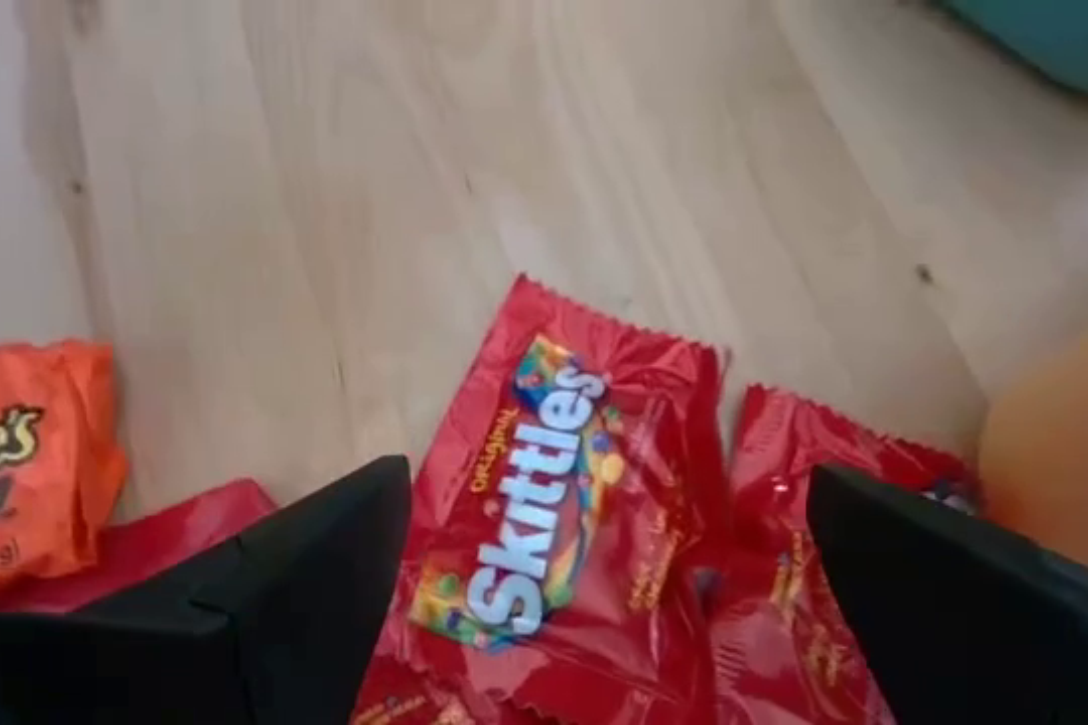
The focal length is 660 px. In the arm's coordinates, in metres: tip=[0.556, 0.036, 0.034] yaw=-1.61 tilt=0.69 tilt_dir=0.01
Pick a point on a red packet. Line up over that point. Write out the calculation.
Red packet: at (573, 490)
Where the gripper would land: (609, 494)
Gap right in the picture ≈ -0.007 m
Gap up in the picture ≈ 0.001 m
Picture right, in the arm's axes = (cos(yaw), sin(yaw)) = (cos(-1.61), sin(-1.61)) = (-0.039, -0.999)
Picture up, in the arm's axes = (-sin(yaw), cos(yaw)) = (0.999, -0.039)
Move = gap right × picture right + gap up × picture up = -0.007 × (-0.039, -0.999) + 0.001 × (0.999, -0.039) = (0.001, 0.007) m
Target = tip + move = (0.556, 0.036) + (0.001, 0.007) = (0.557, 0.043) m
Distance to move = √(0.001² + 0.007²) = 0.007 m
Lined up already (within 0.02 m)? 0.007 < 0.02, so yes
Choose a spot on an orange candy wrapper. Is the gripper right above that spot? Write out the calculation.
Orange candy wrapper: at (13, 454)
Where the gripper would land: (609, 494)
Gap right in the picture ≈ -0.117 m
Gap up in the picture ≈ 0.006 m
Picture right, in the arm's axes = (cos(yaw), sin(yaw)) = (cos(-1.61), sin(-1.61)) = (-0.039, -0.999)
Picture up, in the arm's axes = (-sin(yaw), cos(yaw)) = (0.999, -0.039)
Move = gap right × picture right + gap up × picture up = -0.117 × (-0.039, -0.999) + 0.006 × (0.999, -0.039) = (0.011, 0.117) m
Target = tip + move = (0.556, 0.036) + (0.011, 0.117) = (0.567, 0.153) m
Distance to move = √(0.011² + 0.117²) = 0.118 m
Lined up (within 0.02 m)? 0.118 ≥ 0.02, so no
